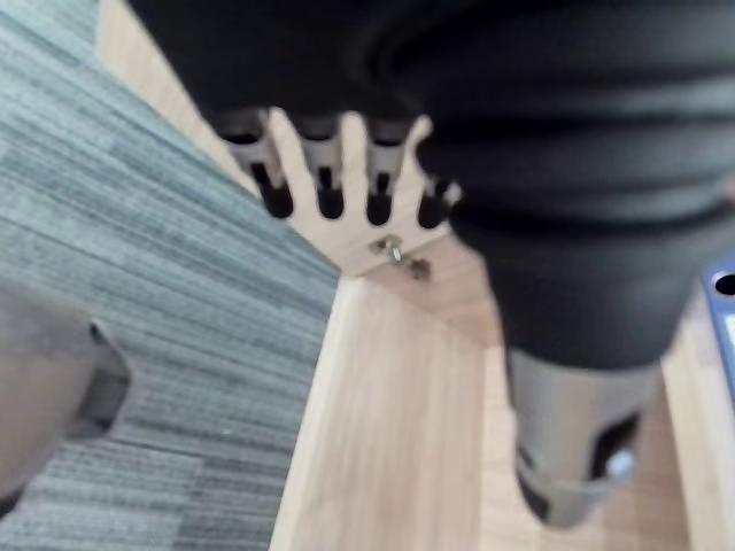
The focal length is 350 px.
Say the depth of the surface at column 315, row 375. No need to be exact.
542 millimetres
Camera-to-surface at column 291, row 509 range? No need to be exact.
442 millimetres
Depth estimate for the surface at column 213, row 137, please. No need to be exact.
433 millimetres
Looking at this photo, what's the depth of the surface at column 456, row 413? No need to be exact.
624 millimetres
Please report the distance between the lens and the surface at column 64, row 79. No need to be exact.
426 millimetres
